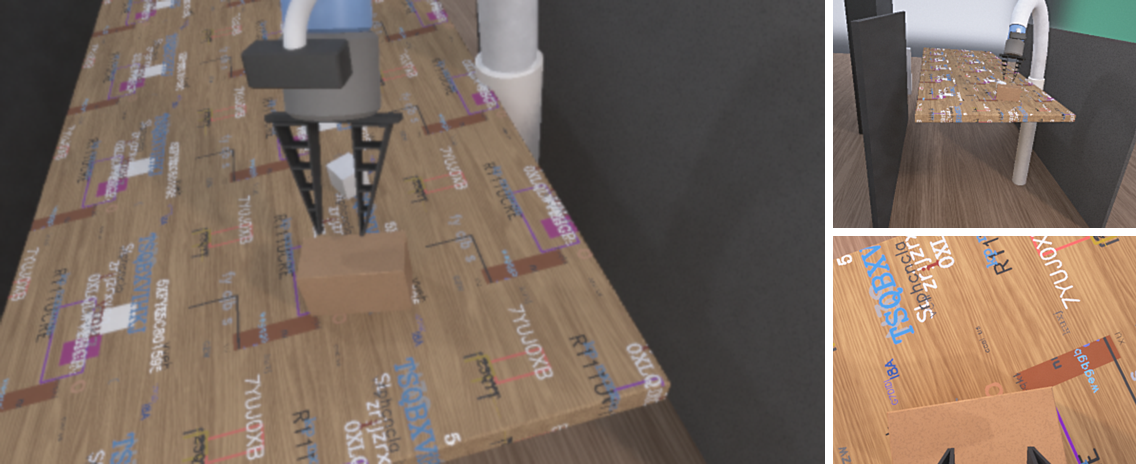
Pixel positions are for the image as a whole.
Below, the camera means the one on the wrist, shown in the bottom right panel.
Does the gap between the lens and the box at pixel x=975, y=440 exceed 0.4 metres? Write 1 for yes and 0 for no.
0

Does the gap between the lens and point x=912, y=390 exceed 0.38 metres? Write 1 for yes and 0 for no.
0

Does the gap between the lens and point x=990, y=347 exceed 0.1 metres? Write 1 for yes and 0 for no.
1

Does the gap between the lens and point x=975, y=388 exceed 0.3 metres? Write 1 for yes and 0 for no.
0

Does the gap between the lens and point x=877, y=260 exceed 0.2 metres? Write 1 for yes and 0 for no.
1

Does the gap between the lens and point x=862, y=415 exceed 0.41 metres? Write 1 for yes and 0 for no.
0

